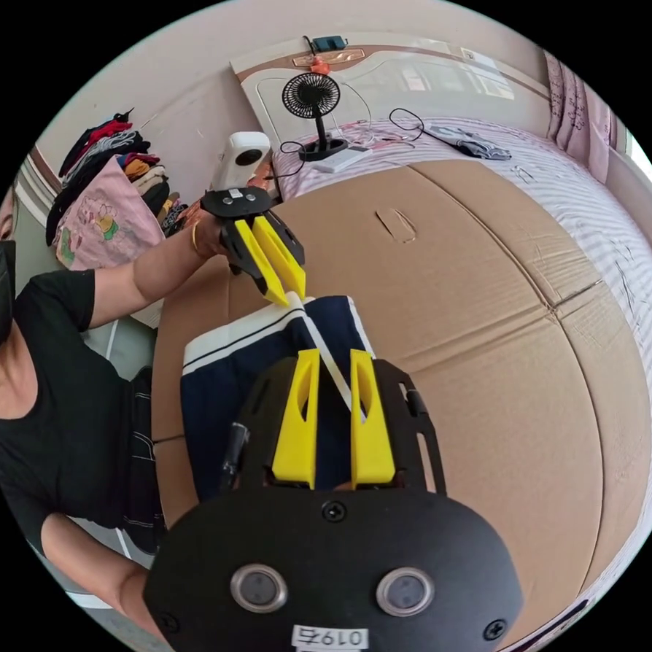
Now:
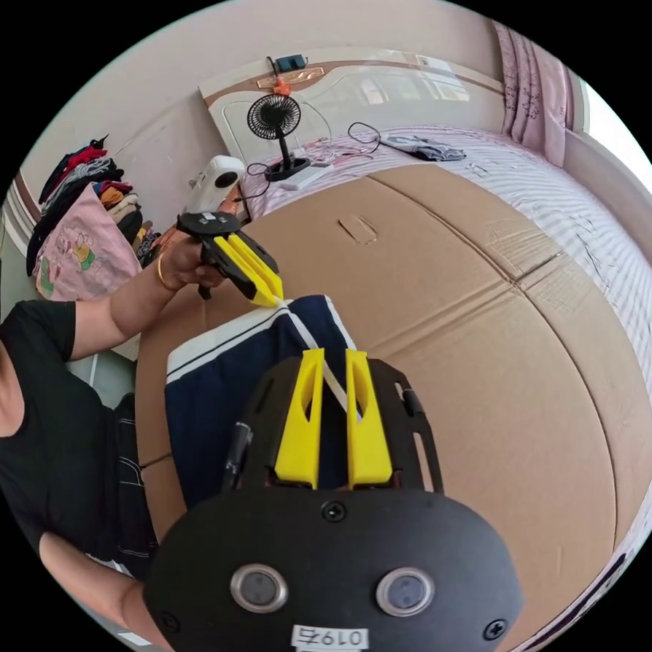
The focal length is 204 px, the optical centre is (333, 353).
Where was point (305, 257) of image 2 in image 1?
[337, 249]
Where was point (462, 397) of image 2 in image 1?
[482, 426]
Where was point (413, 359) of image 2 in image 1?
[439, 379]
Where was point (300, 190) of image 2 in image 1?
[336, 173]
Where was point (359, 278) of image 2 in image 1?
[393, 280]
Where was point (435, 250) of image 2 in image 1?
[476, 260]
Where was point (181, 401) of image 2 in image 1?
[194, 393]
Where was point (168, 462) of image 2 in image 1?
[181, 442]
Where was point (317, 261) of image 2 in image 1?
[349, 255]
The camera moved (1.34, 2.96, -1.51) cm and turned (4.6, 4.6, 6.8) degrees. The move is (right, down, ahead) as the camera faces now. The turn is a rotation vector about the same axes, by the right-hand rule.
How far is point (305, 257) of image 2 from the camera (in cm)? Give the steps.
In image 1: (337, 249)
Lens distortion: too large to triangulate
Estimated depth ≈ 40.1 cm
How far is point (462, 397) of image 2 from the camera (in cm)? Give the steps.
In image 1: (482, 426)
Lens distortion: too large to triangulate
Estimated depth ≈ 22.9 cm
